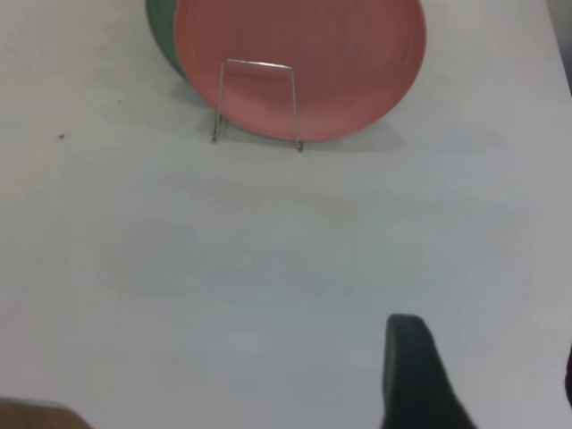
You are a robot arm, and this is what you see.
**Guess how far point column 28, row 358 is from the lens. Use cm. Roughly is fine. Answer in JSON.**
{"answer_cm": 42}

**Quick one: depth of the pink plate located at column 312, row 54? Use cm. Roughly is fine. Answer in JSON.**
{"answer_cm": 51}

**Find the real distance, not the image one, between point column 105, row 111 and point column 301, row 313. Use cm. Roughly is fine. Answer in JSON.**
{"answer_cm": 29}

